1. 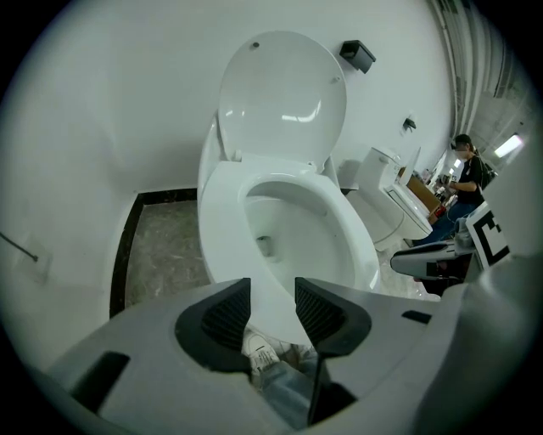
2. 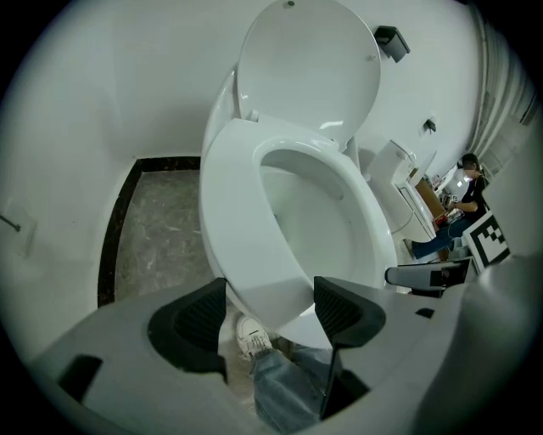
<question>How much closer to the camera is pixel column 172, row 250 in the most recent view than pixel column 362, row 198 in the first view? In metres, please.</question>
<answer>0.504 metres</answer>
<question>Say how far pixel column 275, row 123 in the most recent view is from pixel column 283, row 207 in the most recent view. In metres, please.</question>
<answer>0.253 metres</answer>
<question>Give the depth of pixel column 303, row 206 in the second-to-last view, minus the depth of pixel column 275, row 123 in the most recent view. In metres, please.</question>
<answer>0.157 metres</answer>
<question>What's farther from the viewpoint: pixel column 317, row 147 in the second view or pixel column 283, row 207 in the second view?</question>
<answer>pixel column 283, row 207 in the second view</answer>
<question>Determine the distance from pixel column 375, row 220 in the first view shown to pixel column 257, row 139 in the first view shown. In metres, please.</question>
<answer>1.030 metres</answer>
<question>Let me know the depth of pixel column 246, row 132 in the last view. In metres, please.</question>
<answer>0.205 metres</answer>
